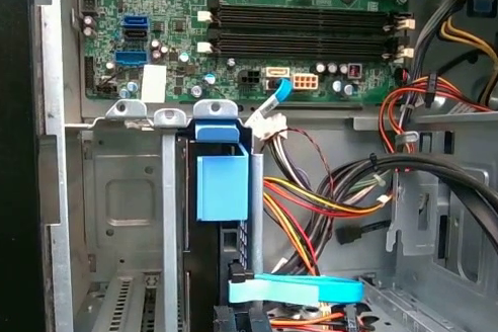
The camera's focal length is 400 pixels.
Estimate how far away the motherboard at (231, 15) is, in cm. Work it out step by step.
Real size ≈ 23.5 cm
Opposite edges: (80, 15), (408, 15)
Size in the image = 408 - 80 = 328 px
Distance from the camera = focal length × real size / size in the image = 400 × 23.5 / 328 = 28.7 cm
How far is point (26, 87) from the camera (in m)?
0.131
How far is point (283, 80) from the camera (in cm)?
25.4
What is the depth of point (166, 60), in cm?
28.6
